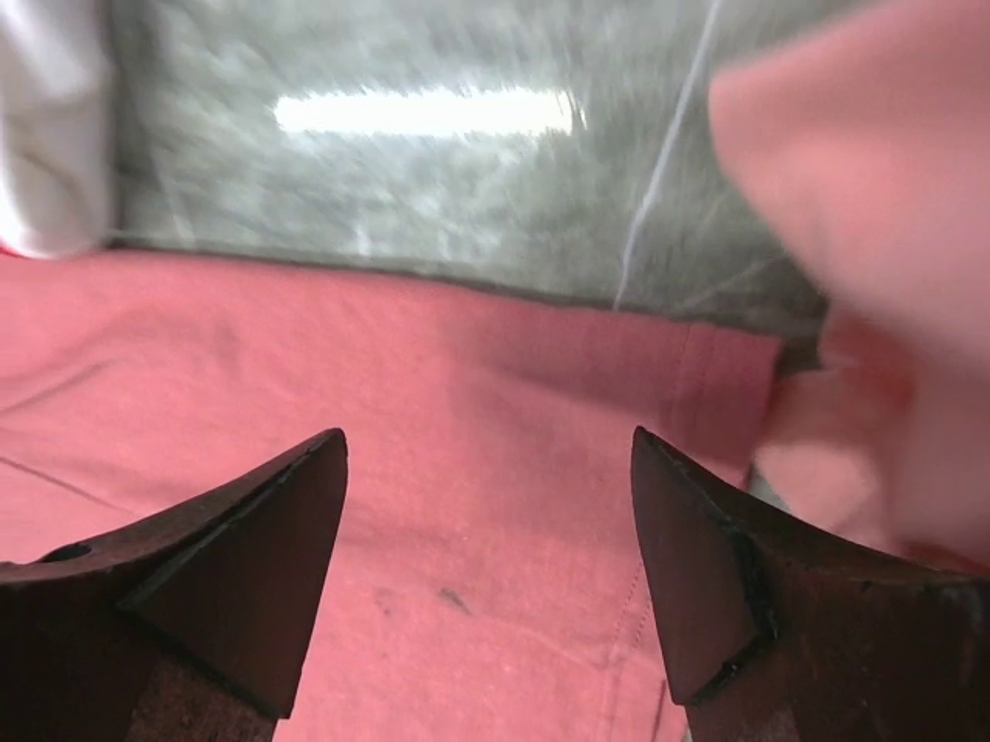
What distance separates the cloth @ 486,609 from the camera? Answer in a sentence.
The cloth @ 486,609 is at a depth of 0.216 m.
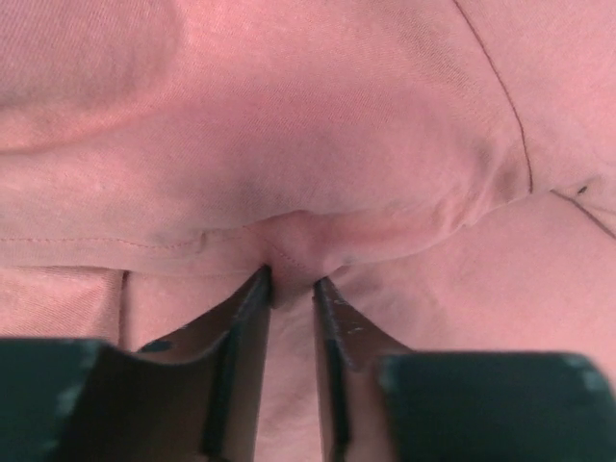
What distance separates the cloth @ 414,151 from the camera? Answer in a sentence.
The cloth @ 414,151 is at a depth of 0.138 m.
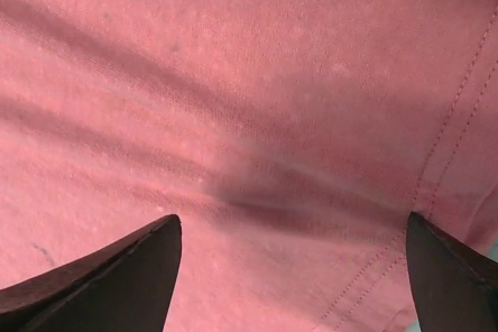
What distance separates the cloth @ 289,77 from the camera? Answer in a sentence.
The cloth @ 289,77 is at a depth of 0.136 m.
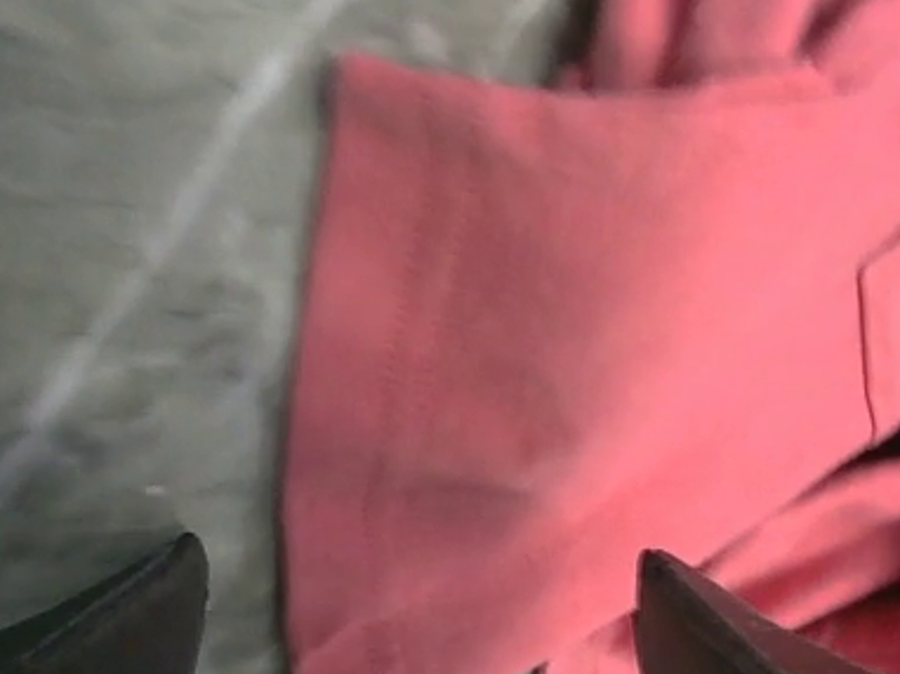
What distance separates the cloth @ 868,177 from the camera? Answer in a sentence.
The cloth @ 868,177 is at a depth of 0.153 m.
